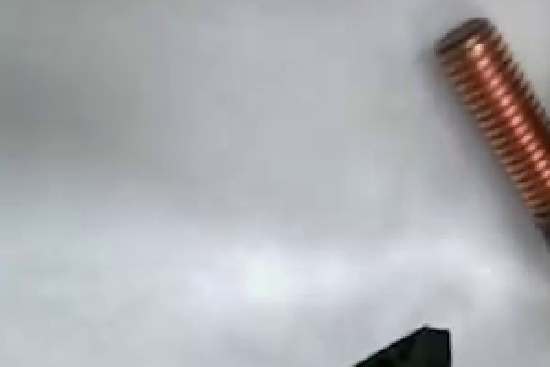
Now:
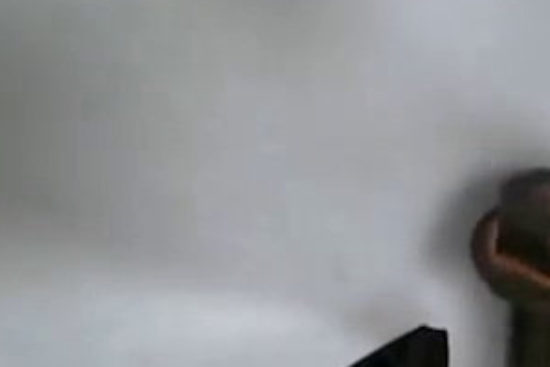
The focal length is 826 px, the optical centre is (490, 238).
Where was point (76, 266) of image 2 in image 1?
out of view
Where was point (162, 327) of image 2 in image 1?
out of view
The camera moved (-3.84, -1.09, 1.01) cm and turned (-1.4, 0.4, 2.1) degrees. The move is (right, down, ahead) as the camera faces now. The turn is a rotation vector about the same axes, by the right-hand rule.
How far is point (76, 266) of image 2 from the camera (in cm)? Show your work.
Match in image 1: out of view, so can't triangulate
Depth ≈ 12.3 cm
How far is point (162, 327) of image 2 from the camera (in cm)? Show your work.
Match in image 1: out of view, so can't triangulate
Depth ≈ 12.9 cm
